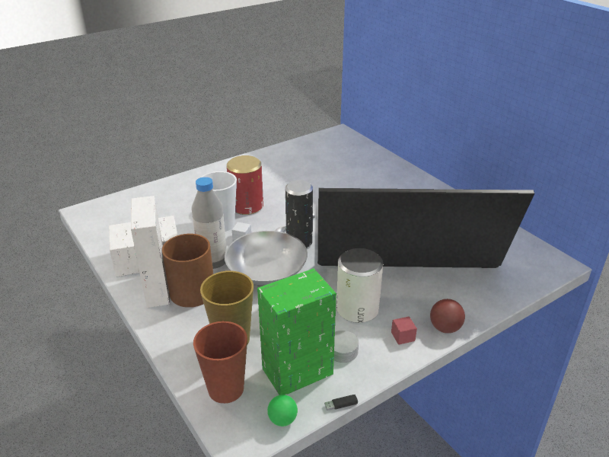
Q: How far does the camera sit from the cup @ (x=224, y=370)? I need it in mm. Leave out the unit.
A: 829
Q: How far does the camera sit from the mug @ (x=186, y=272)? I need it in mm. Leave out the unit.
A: 1007
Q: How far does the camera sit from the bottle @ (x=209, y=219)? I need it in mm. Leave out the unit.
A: 1078
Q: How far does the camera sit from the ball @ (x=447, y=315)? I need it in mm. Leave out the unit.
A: 965
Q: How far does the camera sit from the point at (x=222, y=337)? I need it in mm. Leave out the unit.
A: 885
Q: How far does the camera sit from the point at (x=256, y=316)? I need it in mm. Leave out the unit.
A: 1033
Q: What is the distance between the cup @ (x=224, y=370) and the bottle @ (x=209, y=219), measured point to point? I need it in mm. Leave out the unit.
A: 333
